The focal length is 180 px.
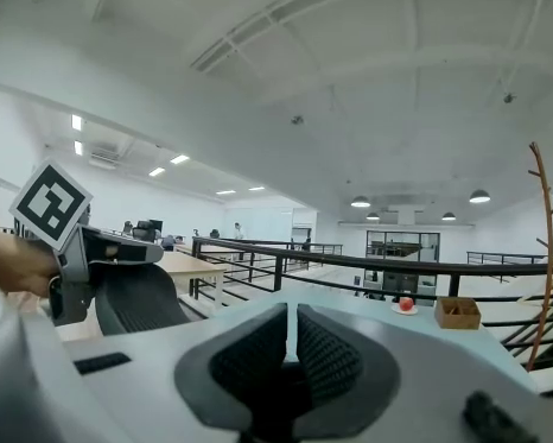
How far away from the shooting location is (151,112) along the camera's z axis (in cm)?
192.6

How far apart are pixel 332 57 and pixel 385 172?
14.450 ft

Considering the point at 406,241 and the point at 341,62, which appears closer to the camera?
the point at 341,62

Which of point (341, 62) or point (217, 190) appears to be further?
point (217, 190)

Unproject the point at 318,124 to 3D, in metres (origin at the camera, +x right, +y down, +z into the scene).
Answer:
(0.957, -2.275, 3.792)

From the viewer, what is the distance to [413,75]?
1.921 metres

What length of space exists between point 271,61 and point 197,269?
3.075m

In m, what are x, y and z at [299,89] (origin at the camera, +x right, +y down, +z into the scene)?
(0.380, -2.362, 2.757)

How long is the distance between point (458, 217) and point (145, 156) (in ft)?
41.495

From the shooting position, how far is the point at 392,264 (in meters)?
1.137

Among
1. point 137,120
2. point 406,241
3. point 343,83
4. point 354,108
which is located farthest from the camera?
point 406,241

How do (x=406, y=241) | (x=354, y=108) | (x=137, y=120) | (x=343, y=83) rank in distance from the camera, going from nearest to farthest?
1. (x=137, y=120)
2. (x=343, y=83)
3. (x=354, y=108)
4. (x=406, y=241)

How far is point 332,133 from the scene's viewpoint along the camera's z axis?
159.37 inches

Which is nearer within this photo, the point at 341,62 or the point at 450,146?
the point at 341,62

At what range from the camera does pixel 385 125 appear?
3317 millimetres

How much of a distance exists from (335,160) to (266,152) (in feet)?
8.583

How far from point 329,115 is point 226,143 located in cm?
228.4

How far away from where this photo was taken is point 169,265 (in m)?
1.663

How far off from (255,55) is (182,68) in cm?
112.4

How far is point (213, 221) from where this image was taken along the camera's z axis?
7.173 metres

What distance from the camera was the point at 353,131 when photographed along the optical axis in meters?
3.791

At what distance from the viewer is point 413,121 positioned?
2.925m

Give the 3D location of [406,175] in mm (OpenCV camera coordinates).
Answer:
(4351, -1555, 5054)
